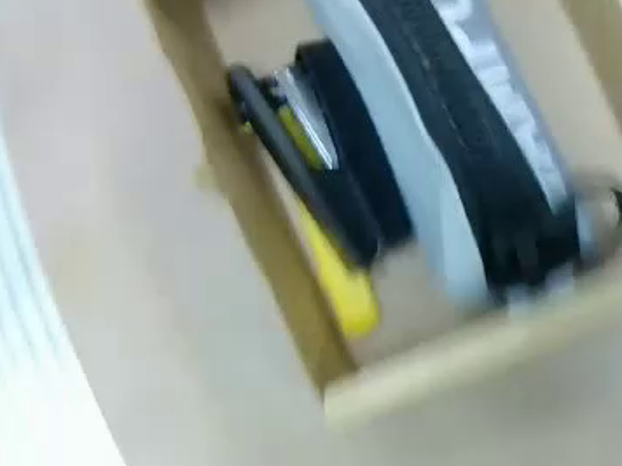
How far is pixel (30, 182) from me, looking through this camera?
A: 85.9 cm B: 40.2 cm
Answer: B
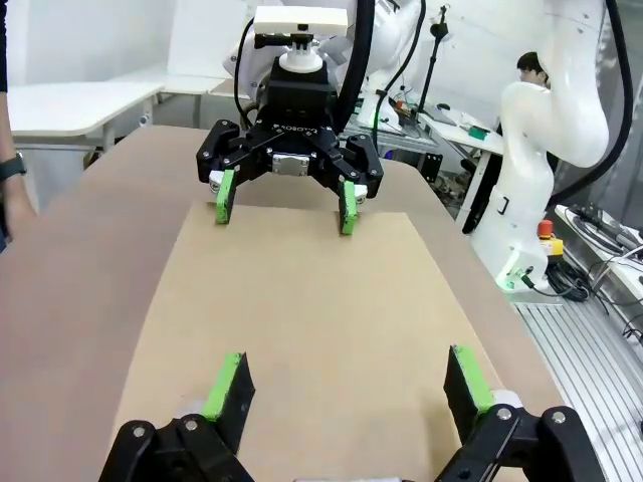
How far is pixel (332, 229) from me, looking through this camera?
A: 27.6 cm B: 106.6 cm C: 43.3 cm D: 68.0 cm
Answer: A
